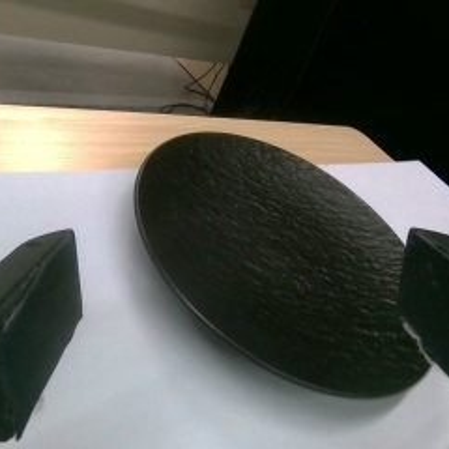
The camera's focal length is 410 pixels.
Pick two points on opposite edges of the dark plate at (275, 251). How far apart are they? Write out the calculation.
Actual size: about 19.9 cm
Edges: (152, 155), (423, 373)
Apparent size = sqrt((423 - 152)^2 + (373 - 155)^2) = 348 px
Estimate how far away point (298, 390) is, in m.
0.203
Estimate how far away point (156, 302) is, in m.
0.206
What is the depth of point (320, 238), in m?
0.292
